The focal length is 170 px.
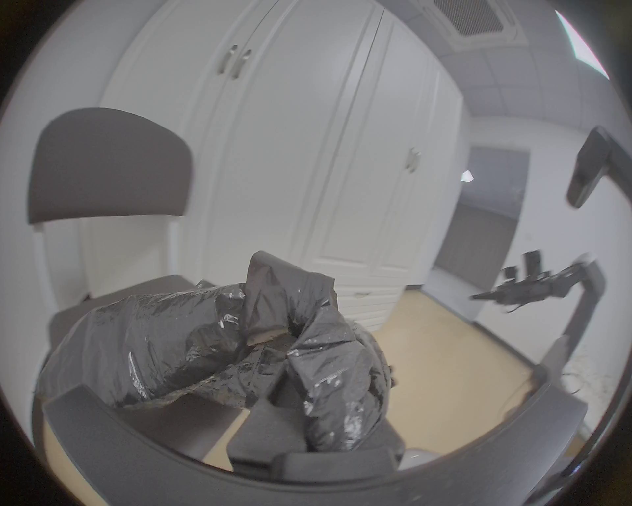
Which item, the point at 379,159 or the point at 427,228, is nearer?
the point at 379,159

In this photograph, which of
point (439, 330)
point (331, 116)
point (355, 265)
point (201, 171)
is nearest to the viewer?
point (201, 171)

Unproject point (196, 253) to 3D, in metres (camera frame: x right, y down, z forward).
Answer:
(-0.371, -0.002, 0.465)

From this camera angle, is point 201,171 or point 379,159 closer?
point 201,171

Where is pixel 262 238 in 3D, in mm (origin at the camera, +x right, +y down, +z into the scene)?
(-173, -50, 542)

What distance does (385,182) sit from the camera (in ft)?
2.17

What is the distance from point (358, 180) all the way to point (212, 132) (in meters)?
0.51

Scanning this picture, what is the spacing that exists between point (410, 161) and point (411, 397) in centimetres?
116.8

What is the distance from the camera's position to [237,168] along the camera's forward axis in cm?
42.9

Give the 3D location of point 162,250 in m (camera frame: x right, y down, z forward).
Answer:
(-0.466, -0.011, 0.409)

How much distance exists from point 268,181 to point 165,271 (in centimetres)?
43.4

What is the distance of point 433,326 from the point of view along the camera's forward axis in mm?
1389

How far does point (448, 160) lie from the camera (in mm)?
800

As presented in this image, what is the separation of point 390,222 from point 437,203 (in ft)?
1.45

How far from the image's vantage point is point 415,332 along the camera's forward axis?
1.23m

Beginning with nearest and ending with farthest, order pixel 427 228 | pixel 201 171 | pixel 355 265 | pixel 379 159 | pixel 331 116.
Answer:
pixel 201 171 < pixel 331 116 < pixel 379 159 < pixel 355 265 < pixel 427 228

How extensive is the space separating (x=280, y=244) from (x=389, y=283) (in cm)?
70.5

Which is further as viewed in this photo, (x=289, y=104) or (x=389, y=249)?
(x=389, y=249)

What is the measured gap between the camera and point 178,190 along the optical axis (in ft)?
1.08

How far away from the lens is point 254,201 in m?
0.49

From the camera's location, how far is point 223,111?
0.35m

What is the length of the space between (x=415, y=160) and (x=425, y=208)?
29.2cm

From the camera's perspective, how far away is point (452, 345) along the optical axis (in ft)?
3.61
